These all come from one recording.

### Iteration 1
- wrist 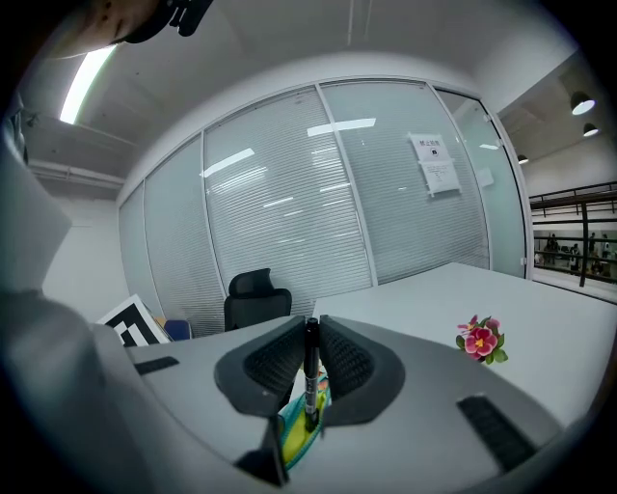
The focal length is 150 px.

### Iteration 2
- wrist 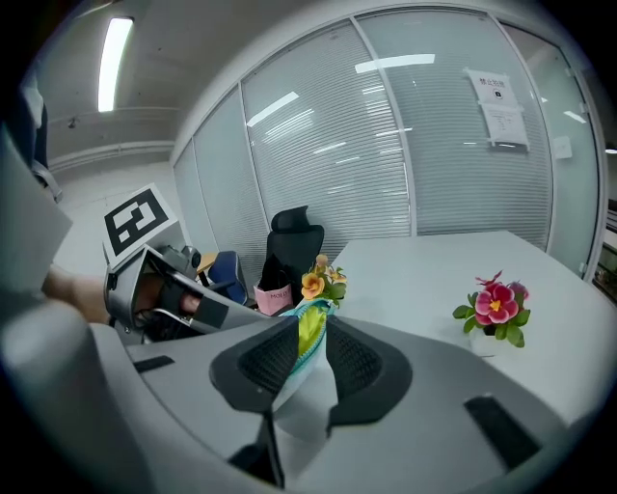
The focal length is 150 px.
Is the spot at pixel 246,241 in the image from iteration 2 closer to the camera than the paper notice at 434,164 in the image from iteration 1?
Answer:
nope
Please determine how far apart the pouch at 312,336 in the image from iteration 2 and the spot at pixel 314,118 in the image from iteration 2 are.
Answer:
approximately 110.6 cm
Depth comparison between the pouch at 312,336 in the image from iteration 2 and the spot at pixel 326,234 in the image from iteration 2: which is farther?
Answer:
the spot at pixel 326,234 in the image from iteration 2
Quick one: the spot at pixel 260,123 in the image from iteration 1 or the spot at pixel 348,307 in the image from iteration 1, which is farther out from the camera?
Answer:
the spot at pixel 260,123 in the image from iteration 1
